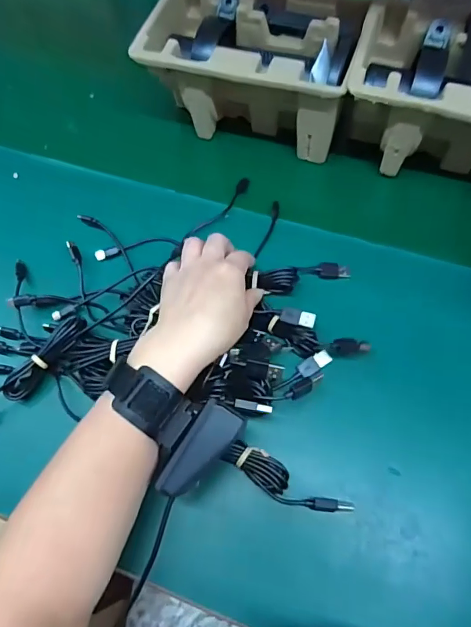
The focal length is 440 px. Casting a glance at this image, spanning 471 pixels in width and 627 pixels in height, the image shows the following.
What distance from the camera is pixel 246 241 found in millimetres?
449

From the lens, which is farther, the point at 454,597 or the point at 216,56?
the point at 216,56

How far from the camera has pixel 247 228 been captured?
0.455 m

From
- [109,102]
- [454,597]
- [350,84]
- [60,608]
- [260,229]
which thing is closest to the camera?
[60,608]

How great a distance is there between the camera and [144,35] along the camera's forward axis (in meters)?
0.442

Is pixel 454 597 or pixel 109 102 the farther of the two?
pixel 109 102

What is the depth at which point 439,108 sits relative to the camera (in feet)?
1.240

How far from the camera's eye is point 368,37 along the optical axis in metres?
0.417

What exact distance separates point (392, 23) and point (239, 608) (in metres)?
0.556

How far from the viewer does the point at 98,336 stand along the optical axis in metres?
0.402

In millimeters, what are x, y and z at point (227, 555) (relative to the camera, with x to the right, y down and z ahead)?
(-6, 192, 354)

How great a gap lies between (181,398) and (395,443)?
195 millimetres

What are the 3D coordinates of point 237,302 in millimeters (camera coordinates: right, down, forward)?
(2, -8, 333)

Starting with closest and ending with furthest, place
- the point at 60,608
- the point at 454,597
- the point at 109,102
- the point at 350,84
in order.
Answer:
the point at 60,608
the point at 454,597
the point at 350,84
the point at 109,102

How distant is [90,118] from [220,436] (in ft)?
8.423

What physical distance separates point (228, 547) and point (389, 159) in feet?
1.321

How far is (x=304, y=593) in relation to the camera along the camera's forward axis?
1.090ft

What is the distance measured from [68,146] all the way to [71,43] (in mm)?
518

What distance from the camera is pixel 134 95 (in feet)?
8.053

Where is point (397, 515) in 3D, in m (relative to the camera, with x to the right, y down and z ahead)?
(0.125, 0.156, 0.342)

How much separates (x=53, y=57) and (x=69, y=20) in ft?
0.657

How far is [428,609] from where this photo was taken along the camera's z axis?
31.8 centimetres

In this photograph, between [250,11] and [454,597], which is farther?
[250,11]
